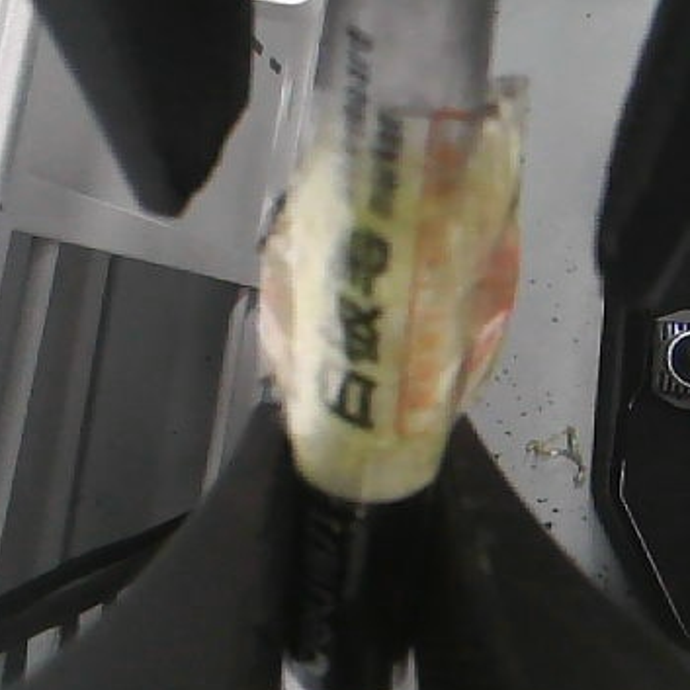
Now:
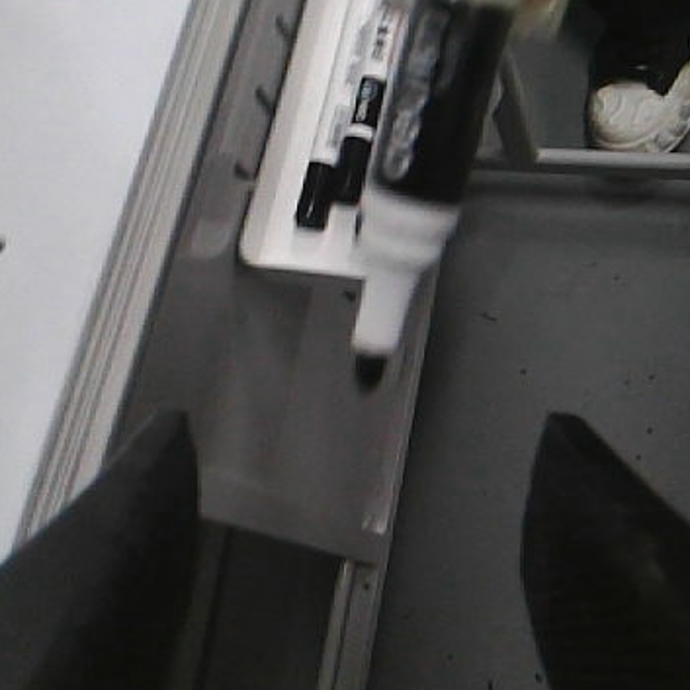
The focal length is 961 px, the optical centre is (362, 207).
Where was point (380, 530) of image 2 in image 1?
hidden
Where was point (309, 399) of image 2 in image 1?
hidden
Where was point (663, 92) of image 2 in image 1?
out of view
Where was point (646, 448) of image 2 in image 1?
hidden
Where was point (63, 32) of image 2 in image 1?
out of view
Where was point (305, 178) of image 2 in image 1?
out of view
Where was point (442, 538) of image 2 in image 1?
hidden
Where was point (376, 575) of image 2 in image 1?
hidden
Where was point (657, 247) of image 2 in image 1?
out of view
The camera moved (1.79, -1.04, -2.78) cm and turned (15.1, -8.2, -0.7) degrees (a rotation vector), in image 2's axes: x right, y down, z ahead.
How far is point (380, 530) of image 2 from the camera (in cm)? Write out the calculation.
Match in image 1: hidden, so can't triangulate
Estimated depth ~ 66.0 cm
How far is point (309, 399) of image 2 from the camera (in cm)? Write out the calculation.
Match in image 1: hidden, so can't triangulate
Estimated depth ~ 54.5 cm
